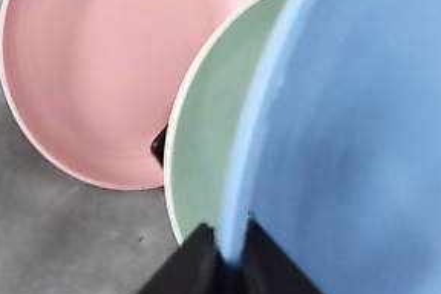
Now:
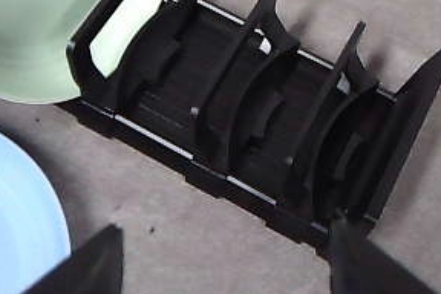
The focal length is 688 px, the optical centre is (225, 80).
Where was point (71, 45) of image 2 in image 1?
hidden
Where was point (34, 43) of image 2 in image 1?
hidden
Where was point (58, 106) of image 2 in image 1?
out of view
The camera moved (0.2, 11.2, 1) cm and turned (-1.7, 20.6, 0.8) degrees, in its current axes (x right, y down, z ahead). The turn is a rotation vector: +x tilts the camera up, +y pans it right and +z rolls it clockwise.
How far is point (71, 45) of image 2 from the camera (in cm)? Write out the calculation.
Match in image 1: hidden, so can't triangulate
Estimated depth ~ 37.2 cm
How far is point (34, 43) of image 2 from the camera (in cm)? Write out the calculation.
Match in image 1: hidden, so can't triangulate
Estimated depth ~ 41.0 cm
